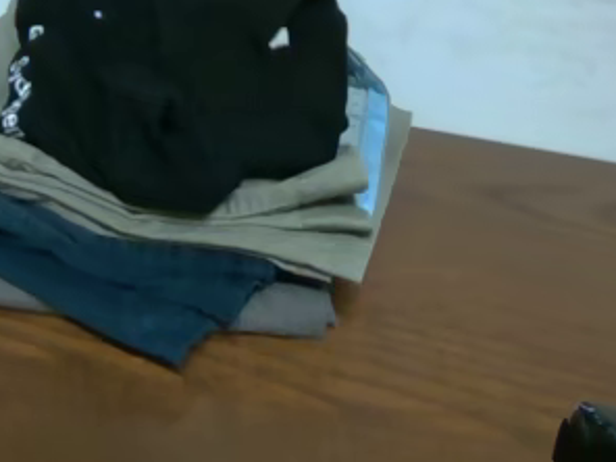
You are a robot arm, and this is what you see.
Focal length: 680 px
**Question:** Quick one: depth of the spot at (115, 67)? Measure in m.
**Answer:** About 0.351 meters.

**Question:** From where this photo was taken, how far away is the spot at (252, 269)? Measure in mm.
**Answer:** The depth is 340 millimeters.

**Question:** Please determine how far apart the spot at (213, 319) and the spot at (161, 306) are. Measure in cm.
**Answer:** That's roughly 2.7 centimeters.

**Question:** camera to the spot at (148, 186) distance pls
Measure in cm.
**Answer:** 34.1 centimeters.

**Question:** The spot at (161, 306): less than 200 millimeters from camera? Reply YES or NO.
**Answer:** NO

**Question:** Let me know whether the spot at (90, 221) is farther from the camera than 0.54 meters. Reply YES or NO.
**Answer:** NO

